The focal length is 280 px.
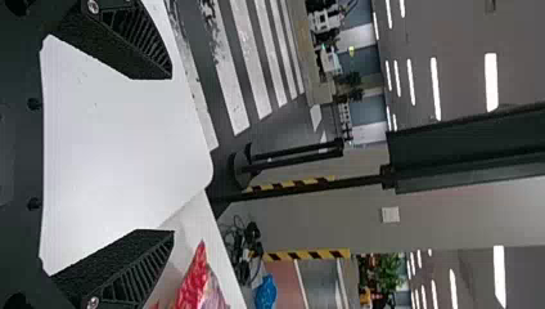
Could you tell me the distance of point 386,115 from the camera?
14960 mm

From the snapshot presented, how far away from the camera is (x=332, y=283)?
19.692ft

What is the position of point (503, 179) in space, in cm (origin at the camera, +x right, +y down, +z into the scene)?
(108.8, 12.6, 132.9)

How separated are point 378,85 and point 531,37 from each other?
12.463m

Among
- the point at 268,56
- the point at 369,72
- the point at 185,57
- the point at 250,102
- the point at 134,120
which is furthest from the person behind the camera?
the point at 369,72

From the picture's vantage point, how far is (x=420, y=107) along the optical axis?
7.312 m

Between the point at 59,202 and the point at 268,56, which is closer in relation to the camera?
the point at 59,202

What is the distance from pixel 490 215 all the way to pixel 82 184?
8.140ft

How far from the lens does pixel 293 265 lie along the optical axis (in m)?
3.406

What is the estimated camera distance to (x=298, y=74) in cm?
598.5

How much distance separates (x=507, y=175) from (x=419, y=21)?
237.21 inches

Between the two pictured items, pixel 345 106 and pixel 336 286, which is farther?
pixel 345 106

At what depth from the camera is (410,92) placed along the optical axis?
8103 millimetres

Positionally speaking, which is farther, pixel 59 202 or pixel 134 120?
pixel 134 120

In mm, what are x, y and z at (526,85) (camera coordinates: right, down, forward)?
(2487, -675, 2762)

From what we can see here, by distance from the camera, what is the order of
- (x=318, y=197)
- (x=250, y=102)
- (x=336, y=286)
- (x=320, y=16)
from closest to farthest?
(x=318, y=197)
(x=250, y=102)
(x=336, y=286)
(x=320, y=16)

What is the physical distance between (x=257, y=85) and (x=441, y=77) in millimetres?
3975

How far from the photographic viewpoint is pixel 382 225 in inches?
86.92

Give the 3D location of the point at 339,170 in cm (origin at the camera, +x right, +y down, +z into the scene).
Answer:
(53.7, 14.7, 237.8)

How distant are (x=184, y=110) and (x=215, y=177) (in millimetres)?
1598

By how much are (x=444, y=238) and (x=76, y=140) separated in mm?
2439

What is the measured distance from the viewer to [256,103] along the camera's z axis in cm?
311.7

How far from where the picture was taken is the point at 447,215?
2.076 metres
